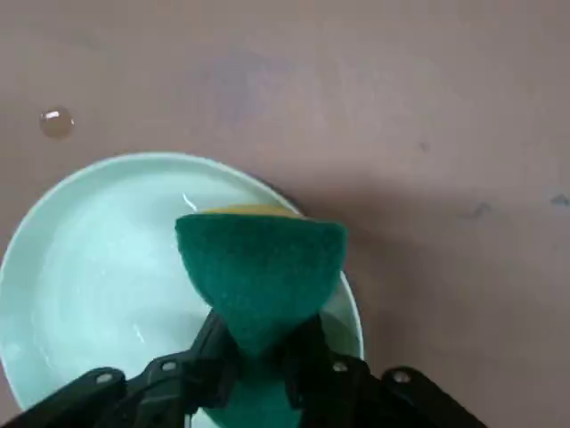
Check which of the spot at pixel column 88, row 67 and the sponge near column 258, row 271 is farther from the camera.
The spot at pixel column 88, row 67

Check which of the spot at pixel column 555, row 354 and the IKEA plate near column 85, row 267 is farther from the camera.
The IKEA plate near column 85, row 267

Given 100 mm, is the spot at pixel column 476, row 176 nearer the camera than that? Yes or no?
No

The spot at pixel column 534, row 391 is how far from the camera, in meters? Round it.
~0.16 m

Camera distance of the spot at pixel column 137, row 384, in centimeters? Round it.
~10 cm

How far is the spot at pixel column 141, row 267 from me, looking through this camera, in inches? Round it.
~7 in

